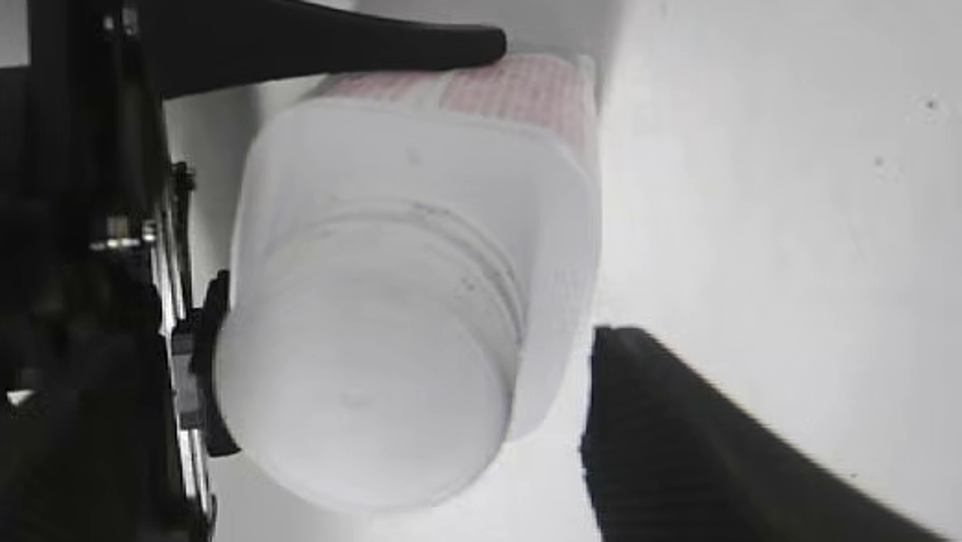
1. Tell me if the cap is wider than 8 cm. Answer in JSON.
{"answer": false}
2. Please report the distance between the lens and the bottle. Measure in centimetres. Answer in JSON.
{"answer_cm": 13}
